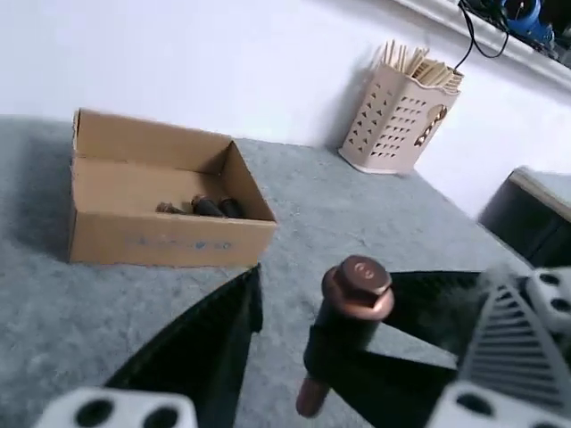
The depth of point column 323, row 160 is 53.1 cm.
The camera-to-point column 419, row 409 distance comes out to 7.5 cm.
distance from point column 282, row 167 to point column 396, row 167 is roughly 24.8 cm
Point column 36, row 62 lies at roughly 39.8 cm from the camera.
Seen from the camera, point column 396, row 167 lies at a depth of 64.3 cm.
